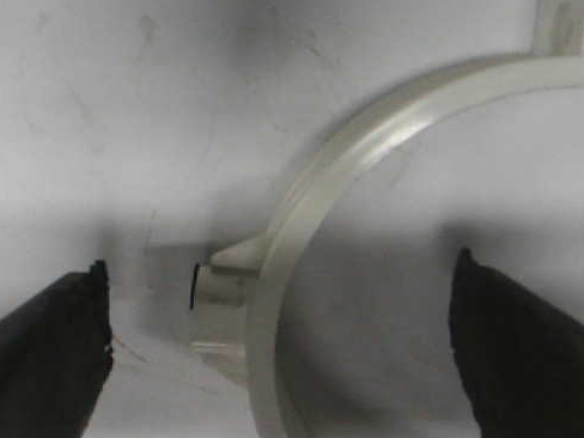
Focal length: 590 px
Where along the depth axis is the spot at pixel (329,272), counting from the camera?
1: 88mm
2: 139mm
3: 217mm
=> 2
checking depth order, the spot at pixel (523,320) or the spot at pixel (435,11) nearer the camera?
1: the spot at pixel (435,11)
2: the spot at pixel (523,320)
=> 2
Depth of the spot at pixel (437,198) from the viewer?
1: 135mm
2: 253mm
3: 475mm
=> 1
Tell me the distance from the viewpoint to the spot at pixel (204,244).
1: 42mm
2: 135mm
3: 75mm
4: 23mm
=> 2
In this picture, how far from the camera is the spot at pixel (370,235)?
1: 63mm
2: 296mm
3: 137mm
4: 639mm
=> 3
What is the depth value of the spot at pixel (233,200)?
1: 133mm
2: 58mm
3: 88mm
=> 1
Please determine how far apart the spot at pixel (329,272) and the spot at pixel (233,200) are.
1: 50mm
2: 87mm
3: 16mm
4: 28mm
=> 4
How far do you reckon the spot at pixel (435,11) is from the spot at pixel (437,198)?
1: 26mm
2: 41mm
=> 2
